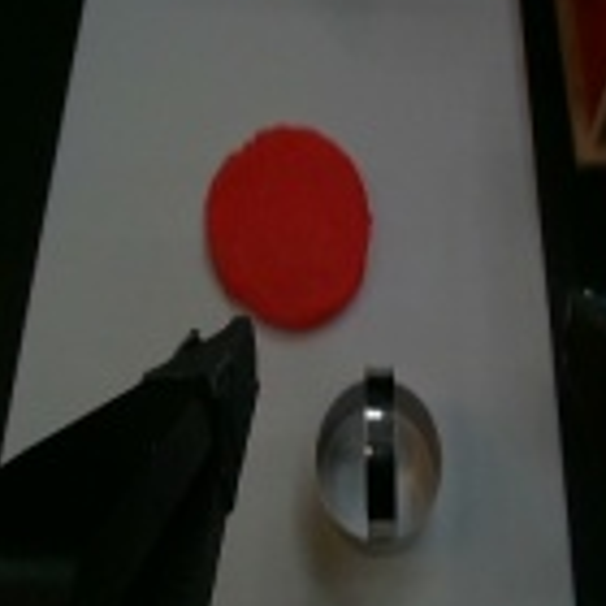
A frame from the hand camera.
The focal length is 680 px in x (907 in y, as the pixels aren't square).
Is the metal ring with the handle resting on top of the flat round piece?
No, it's separate from it.
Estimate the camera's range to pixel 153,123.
0.393 metres
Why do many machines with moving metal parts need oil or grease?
Lubrication reduces friction and wear between the moving parts.
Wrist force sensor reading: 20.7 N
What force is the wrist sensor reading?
20.7 N
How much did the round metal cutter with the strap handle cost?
I can't tell its price from the photo.
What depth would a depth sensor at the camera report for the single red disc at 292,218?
0.360 metres
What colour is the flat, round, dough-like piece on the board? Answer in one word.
Red
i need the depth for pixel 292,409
0.337 metres
